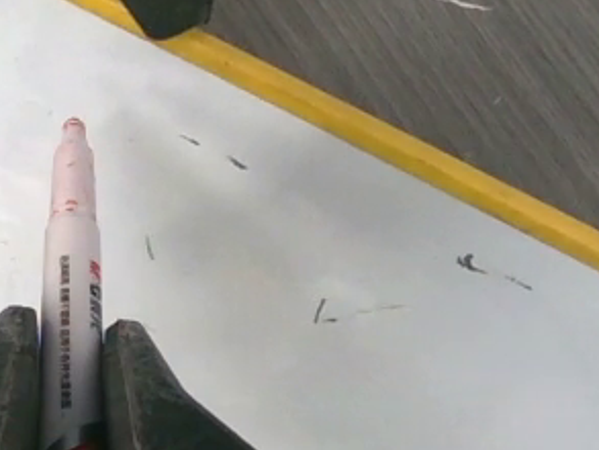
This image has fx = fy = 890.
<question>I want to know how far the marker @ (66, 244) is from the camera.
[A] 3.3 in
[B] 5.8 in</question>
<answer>[B]</answer>
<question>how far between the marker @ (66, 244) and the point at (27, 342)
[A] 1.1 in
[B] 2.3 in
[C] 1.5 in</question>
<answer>[A]</answer>
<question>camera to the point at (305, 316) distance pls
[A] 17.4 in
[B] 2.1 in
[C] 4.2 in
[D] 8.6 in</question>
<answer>[D]</answer>
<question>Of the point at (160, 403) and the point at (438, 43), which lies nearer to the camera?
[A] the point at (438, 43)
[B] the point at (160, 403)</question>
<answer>[B]</answer>
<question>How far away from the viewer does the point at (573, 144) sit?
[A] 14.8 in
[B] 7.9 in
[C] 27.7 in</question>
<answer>[A]</answer>
